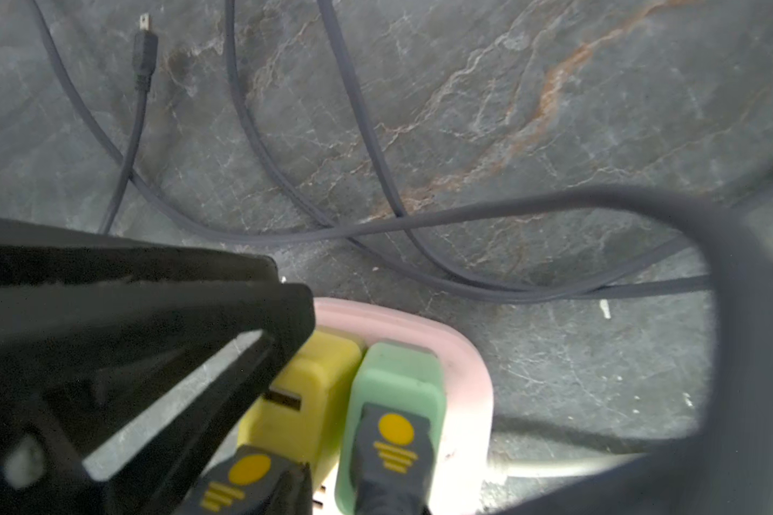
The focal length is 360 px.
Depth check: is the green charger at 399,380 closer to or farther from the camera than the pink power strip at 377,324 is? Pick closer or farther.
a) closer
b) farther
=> a
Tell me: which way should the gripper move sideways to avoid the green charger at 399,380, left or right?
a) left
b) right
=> a
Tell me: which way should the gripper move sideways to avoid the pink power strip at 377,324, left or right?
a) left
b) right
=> a
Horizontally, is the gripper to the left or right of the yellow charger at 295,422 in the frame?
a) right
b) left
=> a
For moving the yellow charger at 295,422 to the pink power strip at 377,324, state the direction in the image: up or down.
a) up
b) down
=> a
